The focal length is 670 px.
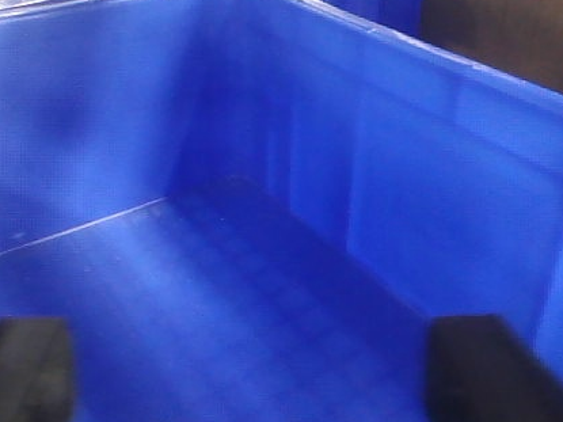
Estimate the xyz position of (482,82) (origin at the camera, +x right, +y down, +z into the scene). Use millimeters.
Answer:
(93, -60, 314)

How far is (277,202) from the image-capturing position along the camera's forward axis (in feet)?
1.62

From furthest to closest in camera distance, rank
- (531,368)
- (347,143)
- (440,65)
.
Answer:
(347,143) > (440,65) > (531,368)

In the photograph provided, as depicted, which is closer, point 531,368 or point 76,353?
point 531,368

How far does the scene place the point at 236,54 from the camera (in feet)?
1.55

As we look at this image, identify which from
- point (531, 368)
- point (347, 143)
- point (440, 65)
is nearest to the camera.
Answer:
point (531, 368)

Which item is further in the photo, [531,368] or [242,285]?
[242,285]

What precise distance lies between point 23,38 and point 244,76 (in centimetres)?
16.2

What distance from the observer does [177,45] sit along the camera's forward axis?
43.8cm

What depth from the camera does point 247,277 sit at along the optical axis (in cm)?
43.6

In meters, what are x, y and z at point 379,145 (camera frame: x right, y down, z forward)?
(0.056, -0.038, 0.387)

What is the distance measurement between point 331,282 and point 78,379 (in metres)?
0.16

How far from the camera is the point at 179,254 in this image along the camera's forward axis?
45.1 cm

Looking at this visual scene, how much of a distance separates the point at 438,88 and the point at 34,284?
10.76 inches

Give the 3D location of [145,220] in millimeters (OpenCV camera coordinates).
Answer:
(-98, 7, 479)

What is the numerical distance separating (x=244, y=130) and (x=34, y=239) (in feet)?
0.56

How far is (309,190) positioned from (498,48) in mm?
209

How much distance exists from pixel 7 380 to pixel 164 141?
1.280ft

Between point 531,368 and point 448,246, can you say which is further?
point 448,246

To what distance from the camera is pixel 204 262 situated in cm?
44.5

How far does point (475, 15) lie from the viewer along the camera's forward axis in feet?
1.81

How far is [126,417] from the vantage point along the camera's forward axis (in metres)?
0.35

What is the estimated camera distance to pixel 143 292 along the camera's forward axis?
0.42 m
